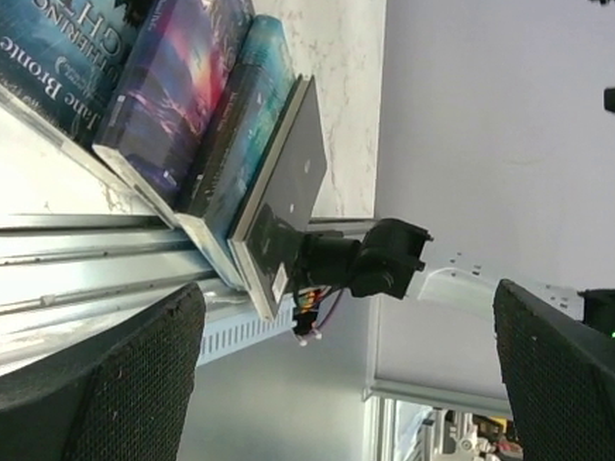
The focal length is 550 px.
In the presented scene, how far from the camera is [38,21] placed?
32.9 cm

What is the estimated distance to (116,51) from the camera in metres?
0.382

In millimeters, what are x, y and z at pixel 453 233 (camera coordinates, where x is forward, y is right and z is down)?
(924, 248, 5)

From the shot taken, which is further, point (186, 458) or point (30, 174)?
point (186, 458)

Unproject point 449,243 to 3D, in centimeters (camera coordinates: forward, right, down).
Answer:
(92.8, 24.2, 2.2)

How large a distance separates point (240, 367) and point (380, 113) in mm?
545

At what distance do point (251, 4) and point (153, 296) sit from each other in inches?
10.91

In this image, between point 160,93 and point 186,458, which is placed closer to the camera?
point 160,93

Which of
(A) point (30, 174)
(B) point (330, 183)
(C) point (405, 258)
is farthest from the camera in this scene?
(B) point (330, 183)

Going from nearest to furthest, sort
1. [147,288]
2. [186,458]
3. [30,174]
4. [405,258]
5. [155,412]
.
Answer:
[155,412]
[30,174]
[147,288]
[186,458]
[405,258]

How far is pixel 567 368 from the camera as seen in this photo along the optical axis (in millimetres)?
96

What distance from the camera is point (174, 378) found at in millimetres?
131

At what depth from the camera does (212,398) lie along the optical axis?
0.546 metres

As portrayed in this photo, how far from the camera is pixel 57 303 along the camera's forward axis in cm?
38.0

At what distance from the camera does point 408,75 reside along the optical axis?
37.56 inches

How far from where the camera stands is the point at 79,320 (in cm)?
39.8

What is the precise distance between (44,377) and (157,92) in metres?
0.306

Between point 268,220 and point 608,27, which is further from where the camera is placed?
point 608,27

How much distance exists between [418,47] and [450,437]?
1.036 metres

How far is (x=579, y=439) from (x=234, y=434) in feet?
1.766

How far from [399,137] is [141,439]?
0.897m

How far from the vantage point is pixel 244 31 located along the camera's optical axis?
501mm

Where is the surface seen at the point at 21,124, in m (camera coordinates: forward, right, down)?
(0.349, -0.174, -0.065)
